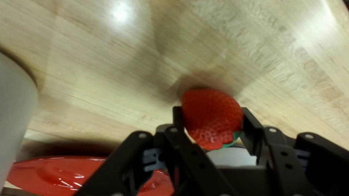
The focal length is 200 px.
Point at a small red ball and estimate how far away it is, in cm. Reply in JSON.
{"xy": [210, 114], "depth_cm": 14.0}
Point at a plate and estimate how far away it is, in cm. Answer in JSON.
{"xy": [51, 174], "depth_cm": 32.2}
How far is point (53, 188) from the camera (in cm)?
35.3
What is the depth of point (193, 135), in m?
0.147
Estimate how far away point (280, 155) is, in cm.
9.4
